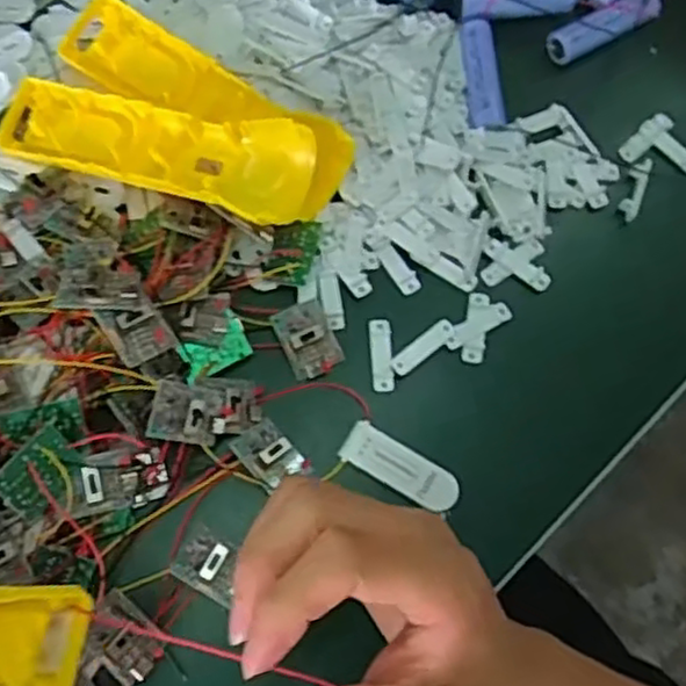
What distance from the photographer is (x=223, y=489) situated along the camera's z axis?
1.267 ft

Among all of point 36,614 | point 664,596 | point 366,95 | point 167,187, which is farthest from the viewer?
point 664,596

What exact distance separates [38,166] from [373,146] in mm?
172

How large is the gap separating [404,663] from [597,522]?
0.92 meters

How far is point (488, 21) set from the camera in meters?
0.45

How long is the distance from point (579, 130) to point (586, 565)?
0.80m

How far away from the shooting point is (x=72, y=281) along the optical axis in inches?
14.09

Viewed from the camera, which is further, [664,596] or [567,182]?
[664,596]

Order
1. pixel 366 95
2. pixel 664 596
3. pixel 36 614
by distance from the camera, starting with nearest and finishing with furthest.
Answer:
pixel 36 614 < pixel 366 95 < pixel 664 596

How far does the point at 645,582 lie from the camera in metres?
1.11

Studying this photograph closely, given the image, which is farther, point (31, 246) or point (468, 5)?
point (468, 5)

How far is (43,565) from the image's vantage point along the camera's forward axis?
1.148 ft

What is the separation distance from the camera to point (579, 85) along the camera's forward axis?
452 mm

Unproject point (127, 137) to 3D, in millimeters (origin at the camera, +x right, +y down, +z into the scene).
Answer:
(-108, -103, 398)

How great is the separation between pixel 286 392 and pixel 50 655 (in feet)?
0.57

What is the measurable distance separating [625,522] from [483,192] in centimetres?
82.3

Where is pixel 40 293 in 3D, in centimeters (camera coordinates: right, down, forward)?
(-14.0, -2.3, 36.8)

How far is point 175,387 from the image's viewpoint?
35.9cm

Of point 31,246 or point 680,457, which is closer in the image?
point 31,246

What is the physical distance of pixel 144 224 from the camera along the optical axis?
410mm

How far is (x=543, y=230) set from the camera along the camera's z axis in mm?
428

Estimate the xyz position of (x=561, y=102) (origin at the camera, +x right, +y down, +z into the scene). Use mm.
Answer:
(119, -132, 449)

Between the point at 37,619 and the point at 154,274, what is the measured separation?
7.03 inches
